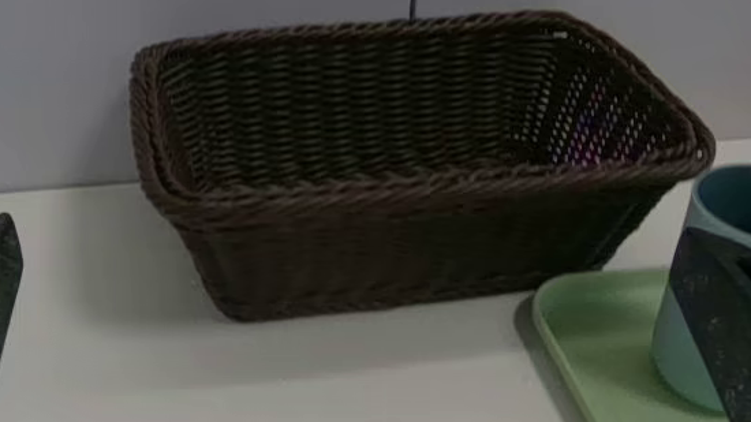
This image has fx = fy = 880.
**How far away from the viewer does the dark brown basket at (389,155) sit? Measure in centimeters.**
about 60.0 cm

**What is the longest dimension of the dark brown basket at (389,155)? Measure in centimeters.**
about 29.0 cm

